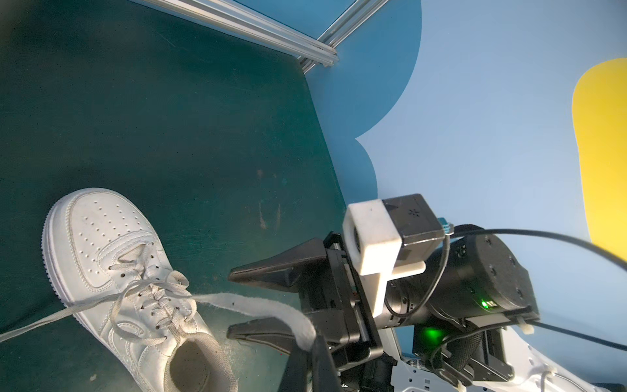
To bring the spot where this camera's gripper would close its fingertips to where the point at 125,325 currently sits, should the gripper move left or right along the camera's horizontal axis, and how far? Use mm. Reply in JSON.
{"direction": "left", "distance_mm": 189}

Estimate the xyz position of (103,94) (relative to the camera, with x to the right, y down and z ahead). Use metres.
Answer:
(-0.276, -0.154, 0.297)

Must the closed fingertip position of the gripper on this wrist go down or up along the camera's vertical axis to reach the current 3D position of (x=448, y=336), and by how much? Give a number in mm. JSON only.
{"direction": "down", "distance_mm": 52}

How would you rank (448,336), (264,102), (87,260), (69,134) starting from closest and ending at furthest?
1. (448,336)
2. (87,260)
3. (69,134)
4. (264,102)

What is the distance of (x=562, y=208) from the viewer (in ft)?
1.527

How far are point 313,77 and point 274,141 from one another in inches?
11.47

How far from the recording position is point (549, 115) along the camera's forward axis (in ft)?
1.442

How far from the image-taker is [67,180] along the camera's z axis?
0.847 ft

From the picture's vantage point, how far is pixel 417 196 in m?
0.136

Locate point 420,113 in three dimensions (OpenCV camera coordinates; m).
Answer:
(0.284, -0.239, 0.553)

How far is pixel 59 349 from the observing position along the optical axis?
231mm

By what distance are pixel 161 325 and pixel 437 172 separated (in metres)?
0.631

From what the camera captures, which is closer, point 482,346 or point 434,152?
point 482,346

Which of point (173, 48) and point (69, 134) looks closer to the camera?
point (69, 134)

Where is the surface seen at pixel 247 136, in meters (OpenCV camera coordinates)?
(-0.129, -0.154, 0.461)

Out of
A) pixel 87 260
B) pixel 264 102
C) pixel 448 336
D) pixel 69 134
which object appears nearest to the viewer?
pixel 448 336

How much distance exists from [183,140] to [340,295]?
1.135 feet

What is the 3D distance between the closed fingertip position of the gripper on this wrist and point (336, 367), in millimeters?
92

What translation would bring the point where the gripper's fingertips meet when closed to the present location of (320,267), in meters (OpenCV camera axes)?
(0.012, -0.008, 0.099)

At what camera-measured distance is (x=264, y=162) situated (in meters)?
0.483

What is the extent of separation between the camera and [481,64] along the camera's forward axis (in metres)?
0.471

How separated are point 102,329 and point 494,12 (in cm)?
79.4

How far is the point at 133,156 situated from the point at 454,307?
1.357 feet

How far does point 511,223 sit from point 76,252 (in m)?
0.775

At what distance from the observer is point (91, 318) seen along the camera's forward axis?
22.9 centimetres

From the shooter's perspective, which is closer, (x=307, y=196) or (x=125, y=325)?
(x=125, y=325)

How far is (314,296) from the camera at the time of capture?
7.70 inches
